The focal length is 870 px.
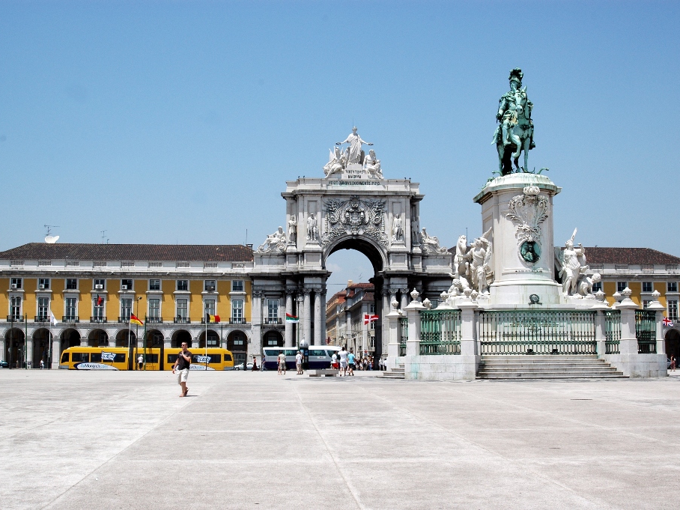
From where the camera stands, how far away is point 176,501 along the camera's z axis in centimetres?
680

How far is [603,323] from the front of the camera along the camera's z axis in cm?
2606

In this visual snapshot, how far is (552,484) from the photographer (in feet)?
24.2

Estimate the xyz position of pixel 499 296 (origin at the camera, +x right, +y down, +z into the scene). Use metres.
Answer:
(4.86, 1.25, 26.50)

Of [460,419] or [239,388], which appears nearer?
[460,419]

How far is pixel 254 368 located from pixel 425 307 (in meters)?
43.7

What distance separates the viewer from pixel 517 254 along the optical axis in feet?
86.8

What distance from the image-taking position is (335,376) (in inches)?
1517

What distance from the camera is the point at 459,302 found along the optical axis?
25496 millimetres

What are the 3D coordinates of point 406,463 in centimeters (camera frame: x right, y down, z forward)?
(65, 205, 859)

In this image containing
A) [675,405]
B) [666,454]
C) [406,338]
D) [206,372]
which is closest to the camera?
[666,454]

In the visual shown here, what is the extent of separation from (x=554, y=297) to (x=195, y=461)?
63.8 feet

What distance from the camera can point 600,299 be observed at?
2712 centimetres

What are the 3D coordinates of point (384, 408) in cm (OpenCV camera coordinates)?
(77, 265, 1506)

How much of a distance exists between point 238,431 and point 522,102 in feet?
63.1

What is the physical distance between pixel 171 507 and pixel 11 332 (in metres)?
77.3

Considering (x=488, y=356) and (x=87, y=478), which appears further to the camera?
(x=488, y=356)

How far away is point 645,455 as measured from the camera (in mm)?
8925

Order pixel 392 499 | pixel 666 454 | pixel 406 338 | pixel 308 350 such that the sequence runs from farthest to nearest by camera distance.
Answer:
pixel 308 350 → pixel 406 338 → pixel 666 454 → pixel 392 499

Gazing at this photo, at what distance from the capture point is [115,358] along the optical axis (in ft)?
223

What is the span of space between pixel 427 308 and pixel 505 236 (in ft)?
11.7

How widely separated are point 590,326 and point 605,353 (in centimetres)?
96

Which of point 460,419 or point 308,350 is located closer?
point 460,419
